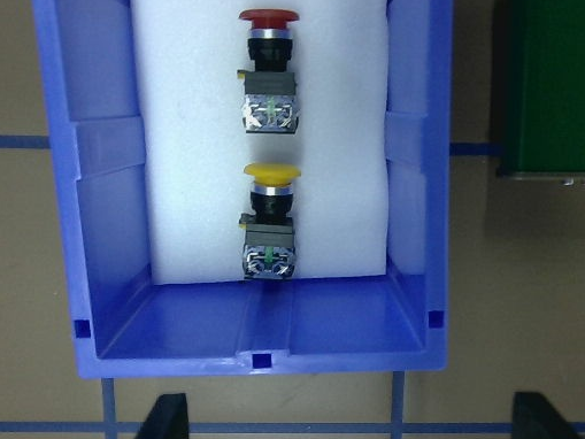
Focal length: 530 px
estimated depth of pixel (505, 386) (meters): 0.444
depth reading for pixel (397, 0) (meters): 0.326
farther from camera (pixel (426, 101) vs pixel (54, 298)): pixel (54, 298)
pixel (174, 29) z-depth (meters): 0.360
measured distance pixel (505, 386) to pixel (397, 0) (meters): 0.322
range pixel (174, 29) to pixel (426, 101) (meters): 0.187
